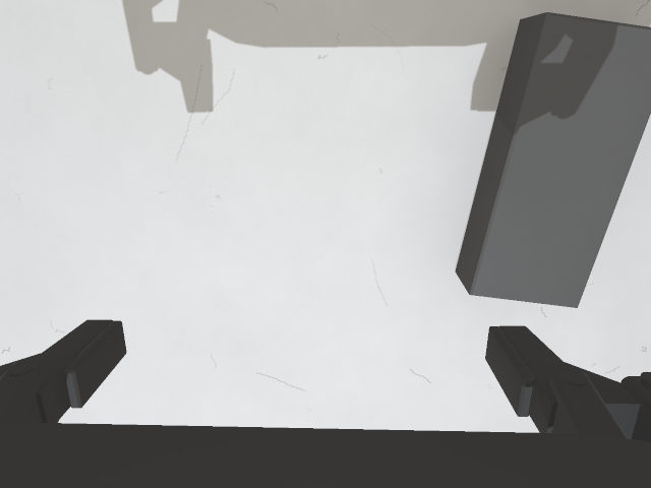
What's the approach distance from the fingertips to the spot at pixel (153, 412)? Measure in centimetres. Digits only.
9.1
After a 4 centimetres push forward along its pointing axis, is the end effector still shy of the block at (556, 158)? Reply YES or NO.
YES
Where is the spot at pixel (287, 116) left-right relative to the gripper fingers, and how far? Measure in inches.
0.5 left
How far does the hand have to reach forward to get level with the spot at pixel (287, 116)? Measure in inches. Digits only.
3.4
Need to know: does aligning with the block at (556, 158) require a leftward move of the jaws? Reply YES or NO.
NO
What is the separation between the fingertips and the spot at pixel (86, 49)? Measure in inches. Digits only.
5.6
